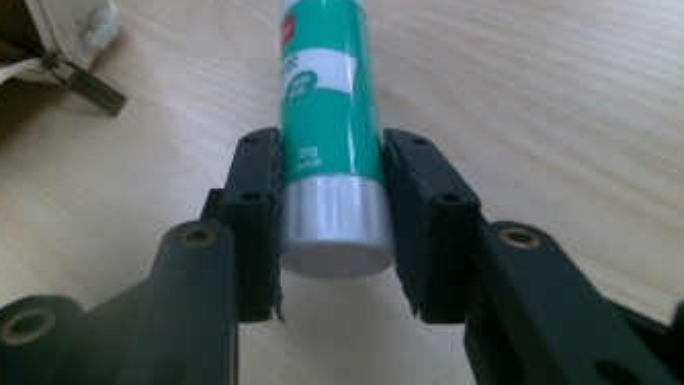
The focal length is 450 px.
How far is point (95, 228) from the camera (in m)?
0.152
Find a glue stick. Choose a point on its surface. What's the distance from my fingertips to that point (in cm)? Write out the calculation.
Where the fingertips would meet: pixel (327, 164), depth ~ 11.2 cm
Glue stick: pixel (336, 224), depth ~ 8.3 cm
Forward = object depth - fingertip depth = 8.3 - 11.2 = -2.9 cm
Right of the fingertips ~ 0.0 cm
Down from the fingertips ~ 0.9 cm
Total distance = sqrt(forward**2 + right**2 + down**2) = sqrt((-2.9)**2 + 0.0**2 + 0.9**2) = 3.0 cm
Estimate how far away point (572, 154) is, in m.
0.154
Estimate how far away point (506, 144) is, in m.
0.158
